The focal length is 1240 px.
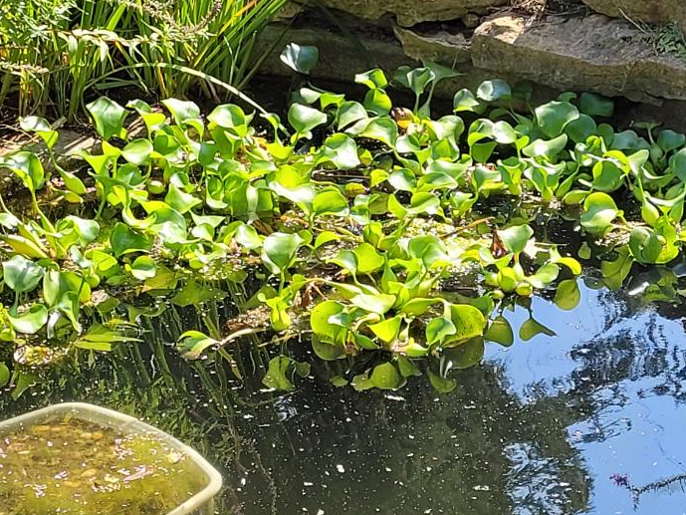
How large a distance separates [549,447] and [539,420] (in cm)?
9

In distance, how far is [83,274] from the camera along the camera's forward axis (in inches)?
112

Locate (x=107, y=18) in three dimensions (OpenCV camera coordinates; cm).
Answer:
(-72, -73, 376)

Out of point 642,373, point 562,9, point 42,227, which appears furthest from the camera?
point 562,9

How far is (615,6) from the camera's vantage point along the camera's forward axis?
3502 mm

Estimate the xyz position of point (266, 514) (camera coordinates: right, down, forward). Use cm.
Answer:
(-14, 46, 219)

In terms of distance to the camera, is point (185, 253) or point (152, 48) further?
point (152, 48)

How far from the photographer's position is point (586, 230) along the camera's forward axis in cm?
313

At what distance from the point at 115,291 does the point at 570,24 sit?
1.57m

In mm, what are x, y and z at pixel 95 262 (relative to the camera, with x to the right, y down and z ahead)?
(-580, 12, 2899)

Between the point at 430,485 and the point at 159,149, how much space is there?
140 cm

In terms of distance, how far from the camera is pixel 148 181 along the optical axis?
128 inches

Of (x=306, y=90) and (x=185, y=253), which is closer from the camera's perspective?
(x=185, y=253)

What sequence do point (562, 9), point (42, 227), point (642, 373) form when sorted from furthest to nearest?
1. point (562, 9)
2. point (42, 227)
3. point (642, 373)

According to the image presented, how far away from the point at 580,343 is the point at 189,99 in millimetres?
1704

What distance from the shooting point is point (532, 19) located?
3.64 m

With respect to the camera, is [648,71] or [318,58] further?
[318,58]

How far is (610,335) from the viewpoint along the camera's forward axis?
2.75m

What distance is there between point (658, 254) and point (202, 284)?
1.10 meters

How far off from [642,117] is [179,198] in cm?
142

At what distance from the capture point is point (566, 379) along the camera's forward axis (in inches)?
102

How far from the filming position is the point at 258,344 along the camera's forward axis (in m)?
2.71

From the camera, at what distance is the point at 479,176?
3.20 m
